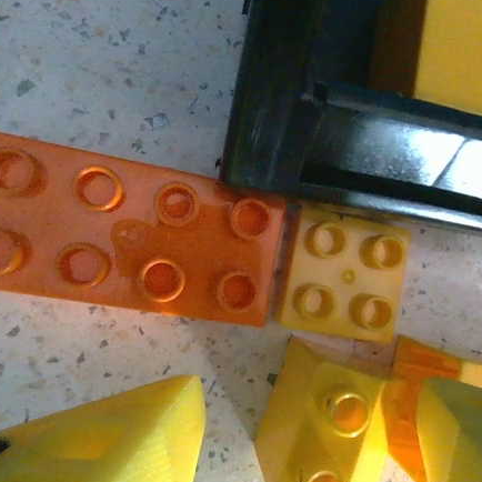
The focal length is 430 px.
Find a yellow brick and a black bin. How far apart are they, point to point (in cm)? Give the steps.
Yellow brick: at (321, 447), depth ≈ 9.1 cm
Black bin: at (282, 119), depth ≈ 7.5 cm
Difference across the image ≈ 6.5 cm
Depth difference = 9.1 − 7.5 = 1.6 cm
Total distance = √(difference across the image² + depth difference²) = √(6.5² + 1.6²) = 6.7 cm
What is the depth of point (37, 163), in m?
0.086
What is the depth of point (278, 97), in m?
0.072
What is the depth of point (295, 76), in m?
0.069
